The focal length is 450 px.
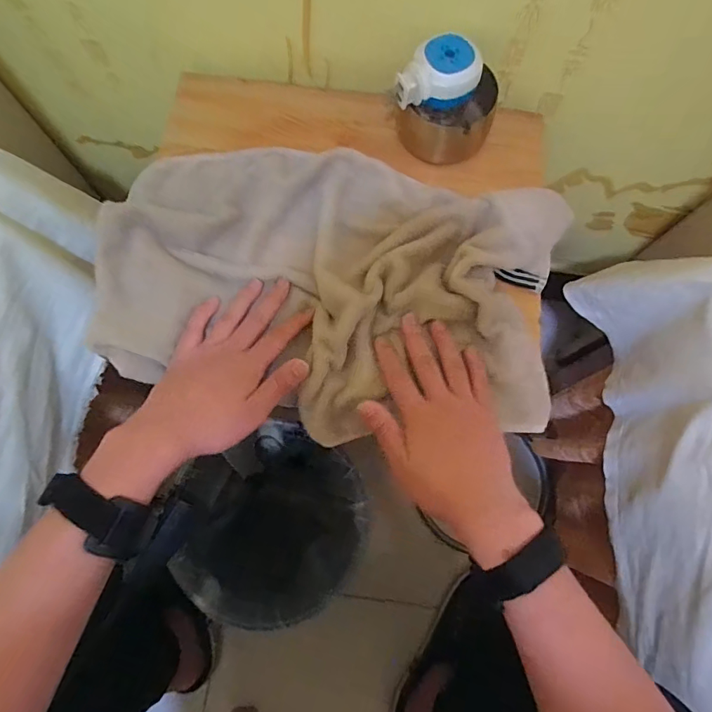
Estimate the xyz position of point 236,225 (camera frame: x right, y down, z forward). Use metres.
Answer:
(-0.114, -0.125, 0.428)

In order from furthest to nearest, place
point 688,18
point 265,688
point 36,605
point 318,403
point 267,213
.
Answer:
point 265,688, point 688,18, point 267,213, point 318,403, point 36,605

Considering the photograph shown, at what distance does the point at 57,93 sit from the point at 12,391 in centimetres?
39.1

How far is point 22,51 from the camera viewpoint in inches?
20.88

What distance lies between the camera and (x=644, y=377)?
1.742 ft

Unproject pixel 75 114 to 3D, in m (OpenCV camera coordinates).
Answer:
(-0.382, -0.329, 0.607)

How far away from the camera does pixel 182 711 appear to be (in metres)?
0.69

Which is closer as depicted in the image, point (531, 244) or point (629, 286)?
point (531, 244)

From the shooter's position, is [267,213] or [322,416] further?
[267,213]

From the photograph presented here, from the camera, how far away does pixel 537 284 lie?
16.55 inches

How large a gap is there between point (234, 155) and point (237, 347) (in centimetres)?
21.9

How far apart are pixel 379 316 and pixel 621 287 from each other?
35.3 centimetres

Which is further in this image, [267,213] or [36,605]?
[267,213]

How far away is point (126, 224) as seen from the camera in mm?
414

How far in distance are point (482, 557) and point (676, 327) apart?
38.2 centimetres

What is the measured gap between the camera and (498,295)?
0.41 m

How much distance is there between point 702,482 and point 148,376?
533mm

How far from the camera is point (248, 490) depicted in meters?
0.79

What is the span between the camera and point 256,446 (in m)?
0.61

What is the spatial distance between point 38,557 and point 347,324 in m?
0.26

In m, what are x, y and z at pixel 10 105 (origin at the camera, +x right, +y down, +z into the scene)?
(-0.473, -0.343, 0.611)

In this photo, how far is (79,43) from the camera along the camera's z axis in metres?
0.51

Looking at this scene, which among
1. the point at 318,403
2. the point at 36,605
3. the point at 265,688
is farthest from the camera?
the point at 265,688
